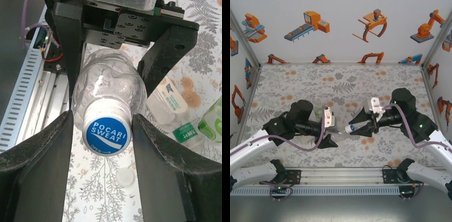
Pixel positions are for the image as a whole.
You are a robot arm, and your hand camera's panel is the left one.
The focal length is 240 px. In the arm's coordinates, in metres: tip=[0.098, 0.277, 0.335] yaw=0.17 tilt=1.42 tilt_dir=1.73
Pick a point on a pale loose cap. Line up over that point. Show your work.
Pale loose cap: at (125, 176)
Going straight down, the gripper lands at: (102, 118)
Gap right in the picture ≈ 0.067 m
Gap up in the picture ≈ 0.031 m (measured in the arm's xy plane; from this camera angle, the point appears below the landing spot)
Picture right, in the arm's axes = (cos(yaw), sin(yaw)) = (cos(0.17), sin(0.17)) = (0.986, 0.169)
Picture up, in the arm's axes = (-sin(yaw), cos(yaw)) = (-0.169, 0.986)
Move = gap right · picture right + gap up · picture up = 0.067 · (0.986, 0.169) + 0.031 · (-0.169, 0.986) = (0.061, 0.042) m
New position = tip + move = (0.098, 0.277) + (0.061, 0.042) = (0.159, 0.319) m
Distance to move = √(0.061² + 0.042²) = 0.074 m
Lined up already (within 0.02 m)? 0.074 ≥ 0.02, so no
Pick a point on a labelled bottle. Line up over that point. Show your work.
Labelled bottle: at (177, 116)
Going straight down, the gripper lands at: (102, 118)
Gap right in the picture ≈ 0.162 m
Gap up in the picture ≈ 0.130 m
Picture right, in the arm's axes = (cos(yaw), sin(yaw)) = (cos(0.17), sin(0.17)) = (0.986, 0.169)
Picture up, in the arm's axes = (-sin(yaw), cos(yaw)) = (-0.169, 0.986)
Move = gap right · picture right + gap up · picture up = 0.162 · (0.986, 0.169) + 0.130 · (-0.169, 0.986) = (0.138, 0.156) m
New position = tip + move = (0.098, 0.277) + (0.138, 0.156) = (0.236, 0.433) m
Distance to move = √(0.138² + 0.156²) = 0.208 m
Lined up already (within 0.02 m)? 0.208 ≥ 0.02, so no
